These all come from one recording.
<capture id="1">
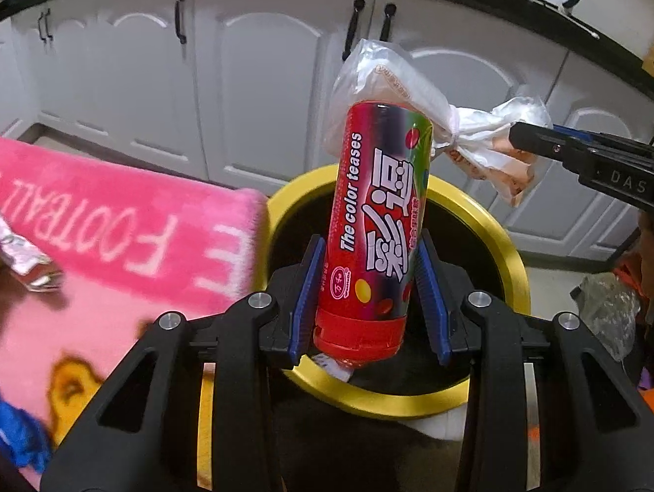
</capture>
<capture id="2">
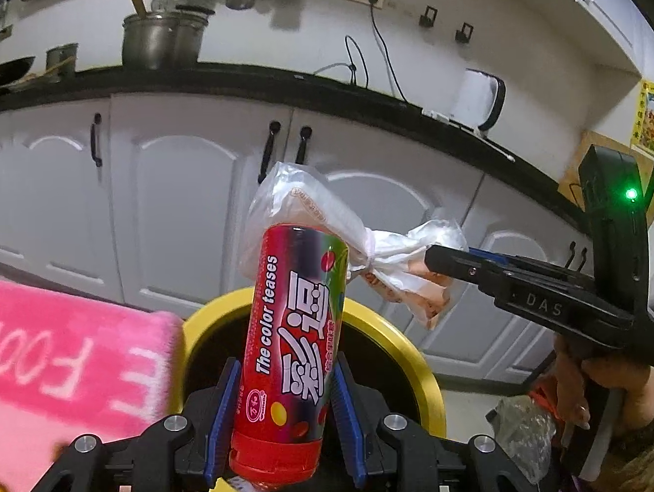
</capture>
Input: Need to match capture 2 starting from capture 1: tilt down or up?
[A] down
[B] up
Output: B
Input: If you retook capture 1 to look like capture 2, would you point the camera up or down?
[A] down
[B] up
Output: B
